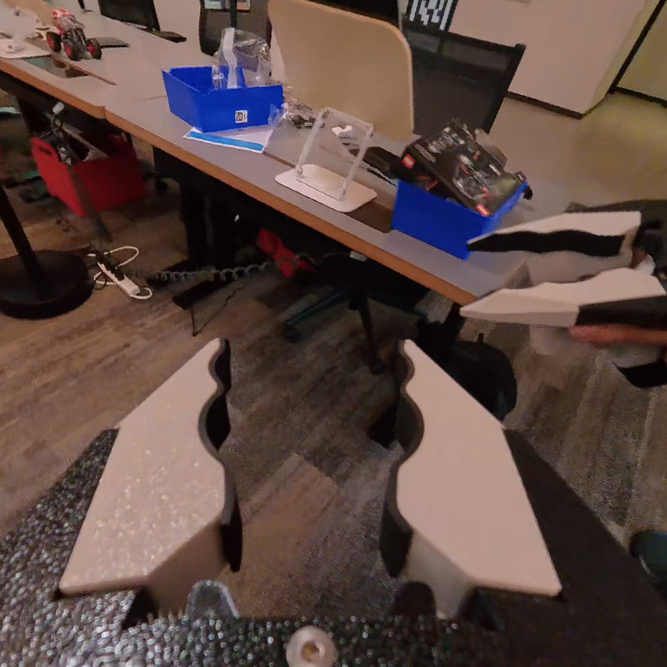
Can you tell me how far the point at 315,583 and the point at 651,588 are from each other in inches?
45.09

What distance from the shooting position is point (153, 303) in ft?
5.633

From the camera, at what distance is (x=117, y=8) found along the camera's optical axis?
3090 mm

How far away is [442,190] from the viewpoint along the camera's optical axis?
2.800ft

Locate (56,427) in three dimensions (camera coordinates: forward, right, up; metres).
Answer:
(1.202, -0.907, -0.313)

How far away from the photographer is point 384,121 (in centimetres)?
92.4

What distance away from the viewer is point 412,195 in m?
0.887

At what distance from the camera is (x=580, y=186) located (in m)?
3.732

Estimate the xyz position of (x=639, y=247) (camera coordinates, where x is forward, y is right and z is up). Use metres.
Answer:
(0.272, 0.195, 0.052)

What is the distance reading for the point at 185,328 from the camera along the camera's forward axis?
163.8cm

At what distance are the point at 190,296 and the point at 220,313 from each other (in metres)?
0.151

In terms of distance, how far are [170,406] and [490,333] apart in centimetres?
203.1

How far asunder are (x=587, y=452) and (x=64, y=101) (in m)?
2.174

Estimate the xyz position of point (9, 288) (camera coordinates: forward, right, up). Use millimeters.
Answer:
(1521, -1284, 167)

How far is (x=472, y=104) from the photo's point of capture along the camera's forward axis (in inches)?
56.59

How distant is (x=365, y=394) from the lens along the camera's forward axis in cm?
154.1
